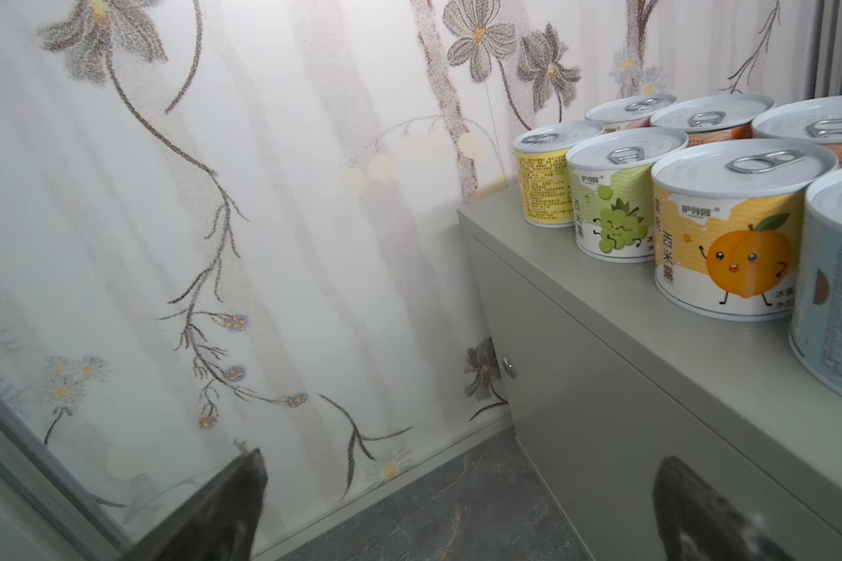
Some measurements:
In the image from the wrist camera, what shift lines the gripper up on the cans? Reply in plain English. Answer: To line the gripper up with the cans, it should move 126 mm to the right and 11 mm up.
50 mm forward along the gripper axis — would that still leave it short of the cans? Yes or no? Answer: yes
